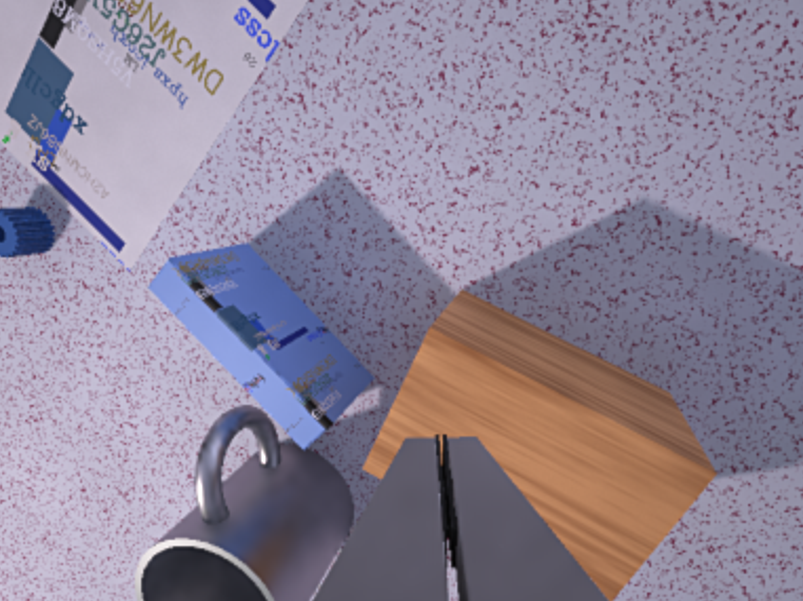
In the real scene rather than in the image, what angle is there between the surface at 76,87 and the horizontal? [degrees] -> Roughly 0 deg
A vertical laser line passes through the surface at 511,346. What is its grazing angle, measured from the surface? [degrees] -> Roughly 0 deg
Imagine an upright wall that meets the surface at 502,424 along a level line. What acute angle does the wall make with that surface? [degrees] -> Roughly 90 deg
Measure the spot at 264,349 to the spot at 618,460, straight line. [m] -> Roughly 0.126 m
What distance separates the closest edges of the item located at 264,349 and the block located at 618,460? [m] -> Roughly 0.018 m
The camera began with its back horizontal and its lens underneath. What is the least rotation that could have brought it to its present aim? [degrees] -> Roughly 20 deg
